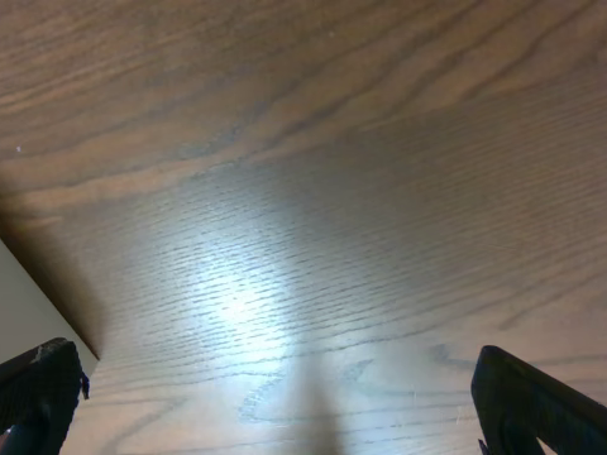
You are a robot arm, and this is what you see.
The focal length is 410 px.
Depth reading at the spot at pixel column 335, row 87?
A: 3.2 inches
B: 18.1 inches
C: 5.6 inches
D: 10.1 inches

D: 10.1 inches

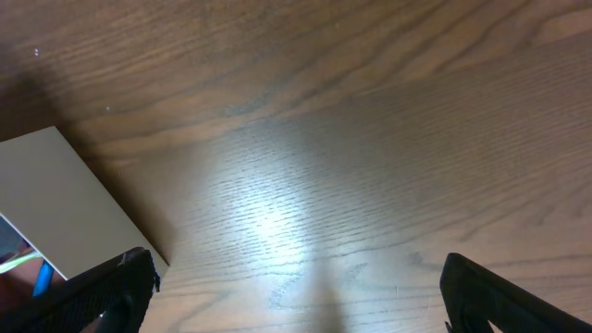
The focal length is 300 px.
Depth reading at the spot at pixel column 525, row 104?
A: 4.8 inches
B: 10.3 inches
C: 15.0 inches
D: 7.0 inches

B: 10.3 inches

